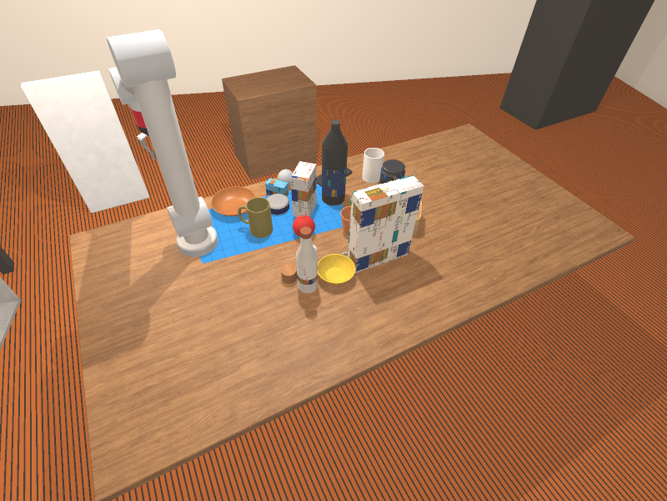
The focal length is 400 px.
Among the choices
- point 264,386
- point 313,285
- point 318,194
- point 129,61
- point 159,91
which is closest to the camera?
point 129,61

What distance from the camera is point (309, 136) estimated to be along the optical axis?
2705mm

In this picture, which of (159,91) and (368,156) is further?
(368,156)

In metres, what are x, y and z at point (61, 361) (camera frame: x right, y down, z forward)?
(-1.213, 0.496, 1.770)

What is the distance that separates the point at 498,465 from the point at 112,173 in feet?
8.071

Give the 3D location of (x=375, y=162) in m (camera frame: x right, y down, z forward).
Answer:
(0.159, -0.333, 1.502)

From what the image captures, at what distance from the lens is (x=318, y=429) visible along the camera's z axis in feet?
5.234

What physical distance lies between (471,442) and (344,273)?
920 millimetres

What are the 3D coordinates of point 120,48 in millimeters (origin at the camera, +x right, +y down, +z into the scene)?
(-426, -404, 794)

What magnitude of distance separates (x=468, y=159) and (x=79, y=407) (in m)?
1.927

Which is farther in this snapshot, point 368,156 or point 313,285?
point 368,156

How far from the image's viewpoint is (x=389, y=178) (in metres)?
1.410

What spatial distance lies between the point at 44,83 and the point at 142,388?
173.1 cm

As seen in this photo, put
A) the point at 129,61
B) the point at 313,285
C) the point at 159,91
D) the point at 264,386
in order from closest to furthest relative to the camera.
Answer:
the point at 129,61 < the point at 159,91 < the point at 264,386 < the point at 313,285

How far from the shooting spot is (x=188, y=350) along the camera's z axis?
1.054 metres

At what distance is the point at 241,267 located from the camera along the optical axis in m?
1.256

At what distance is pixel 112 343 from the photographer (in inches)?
41.81

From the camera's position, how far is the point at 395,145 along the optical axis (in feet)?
5.793

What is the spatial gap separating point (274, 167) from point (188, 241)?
5.142ft

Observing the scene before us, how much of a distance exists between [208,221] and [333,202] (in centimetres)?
45.9

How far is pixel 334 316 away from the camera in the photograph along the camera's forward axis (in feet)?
3.728

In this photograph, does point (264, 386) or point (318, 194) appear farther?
point (318, 194)

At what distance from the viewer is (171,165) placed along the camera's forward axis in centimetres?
103.4
